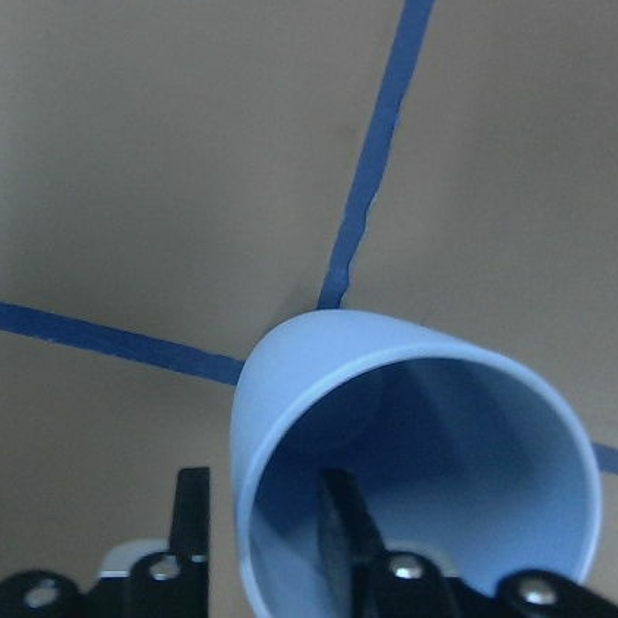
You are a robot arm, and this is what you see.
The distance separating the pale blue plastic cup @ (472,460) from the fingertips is 2.8 inches.
